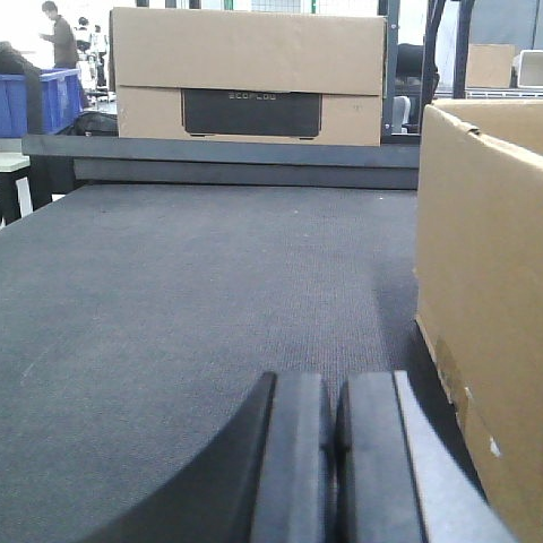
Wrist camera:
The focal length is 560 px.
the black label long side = 25cm
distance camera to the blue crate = 150cm
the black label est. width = 8cm
